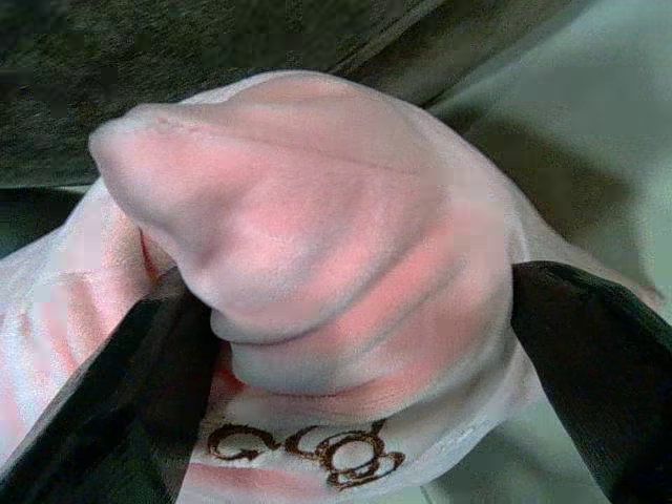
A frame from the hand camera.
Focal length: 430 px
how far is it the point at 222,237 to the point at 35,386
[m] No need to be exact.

around 0.07 m

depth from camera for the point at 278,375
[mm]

around 80 mm

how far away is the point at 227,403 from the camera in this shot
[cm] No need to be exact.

around 9 cm

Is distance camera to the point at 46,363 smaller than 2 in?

no

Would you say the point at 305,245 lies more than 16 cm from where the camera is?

no

